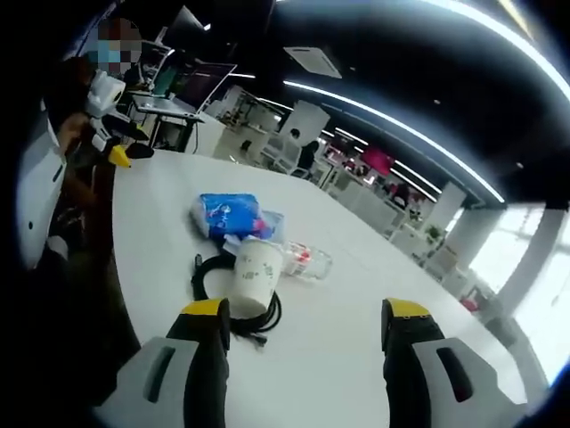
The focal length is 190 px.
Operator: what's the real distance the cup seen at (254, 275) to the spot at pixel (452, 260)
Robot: Approximately 3359 millimetres
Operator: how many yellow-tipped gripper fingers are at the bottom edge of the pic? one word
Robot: Two
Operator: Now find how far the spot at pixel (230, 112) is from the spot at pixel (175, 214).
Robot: Approximately 5763 millimetres
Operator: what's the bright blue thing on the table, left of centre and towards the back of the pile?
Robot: It's a blue plastic packet, like a pack of tissues or wipes.
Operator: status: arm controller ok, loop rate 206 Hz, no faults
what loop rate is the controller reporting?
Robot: 206 Hz
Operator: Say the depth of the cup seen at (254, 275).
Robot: Approximately 218 millimetres
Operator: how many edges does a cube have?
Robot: 12 edges
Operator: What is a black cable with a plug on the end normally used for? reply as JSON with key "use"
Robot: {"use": "carrying power or data between devices"}
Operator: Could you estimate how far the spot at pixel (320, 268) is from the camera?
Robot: Approximately 359 millimetres
